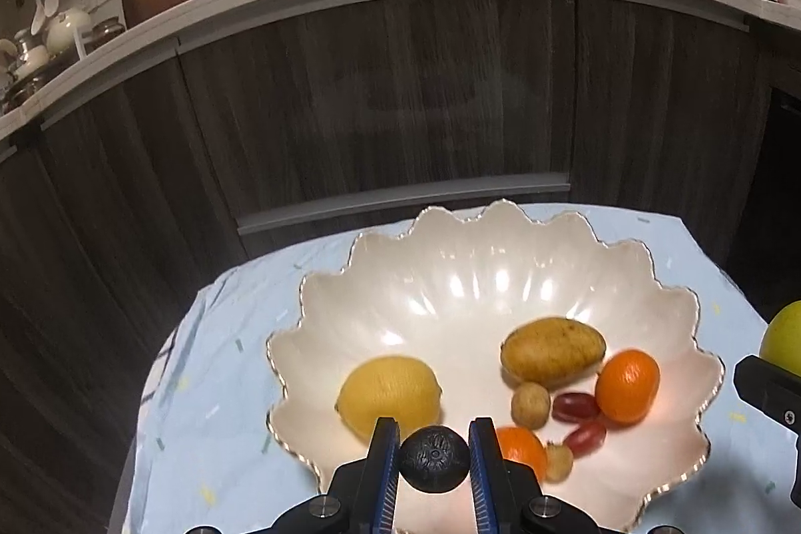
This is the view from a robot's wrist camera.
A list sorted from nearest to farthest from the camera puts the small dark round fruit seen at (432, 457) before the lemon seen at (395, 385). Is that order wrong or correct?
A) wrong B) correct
B

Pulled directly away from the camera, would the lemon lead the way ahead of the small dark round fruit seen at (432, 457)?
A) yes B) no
A

